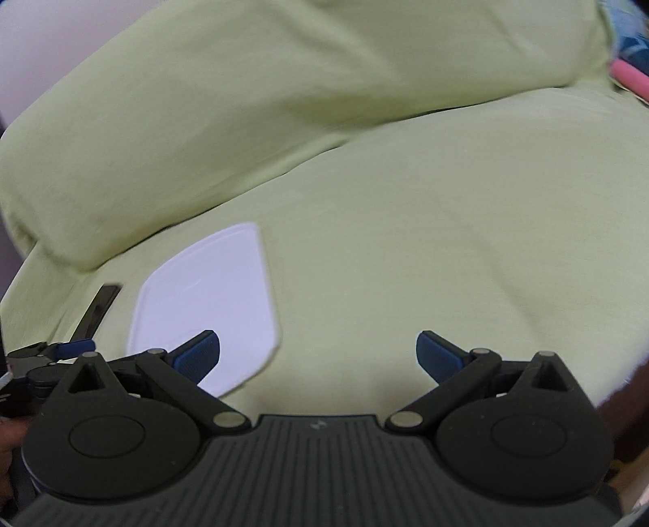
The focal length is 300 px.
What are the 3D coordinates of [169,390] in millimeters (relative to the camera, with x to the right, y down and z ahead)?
(-38, 33, 65)

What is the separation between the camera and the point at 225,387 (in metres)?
0.274

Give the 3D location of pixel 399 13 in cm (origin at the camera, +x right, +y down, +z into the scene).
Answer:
(15.7, -46.6, 41.4)

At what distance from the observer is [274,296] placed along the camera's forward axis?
1.129 ft

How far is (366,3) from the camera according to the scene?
1.320 feet

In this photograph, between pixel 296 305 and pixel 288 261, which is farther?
pixel 288 261

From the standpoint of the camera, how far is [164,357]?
0.087 m

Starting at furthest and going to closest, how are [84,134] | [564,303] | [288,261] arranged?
[84,134] > [288,261] > [564,303]

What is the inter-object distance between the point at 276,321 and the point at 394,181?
0.273 m

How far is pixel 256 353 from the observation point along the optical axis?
0.950ft

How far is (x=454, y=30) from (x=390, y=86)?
0.197 metres

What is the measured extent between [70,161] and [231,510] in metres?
0.692

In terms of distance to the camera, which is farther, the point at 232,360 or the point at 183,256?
the point at 183,256

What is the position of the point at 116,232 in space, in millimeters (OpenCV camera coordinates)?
(-448, -61, 565)

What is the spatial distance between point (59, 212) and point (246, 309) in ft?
1.849

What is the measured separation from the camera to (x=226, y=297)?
363 mm

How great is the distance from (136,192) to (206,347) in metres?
0.548

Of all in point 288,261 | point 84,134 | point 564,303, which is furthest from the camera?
point 84,134

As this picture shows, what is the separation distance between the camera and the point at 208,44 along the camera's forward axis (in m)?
0.415

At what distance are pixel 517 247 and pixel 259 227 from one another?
1.181 feet

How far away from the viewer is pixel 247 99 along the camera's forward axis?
0.474 m

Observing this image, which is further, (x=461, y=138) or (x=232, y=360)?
(x=461, y=138)

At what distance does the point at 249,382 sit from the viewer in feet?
0.901
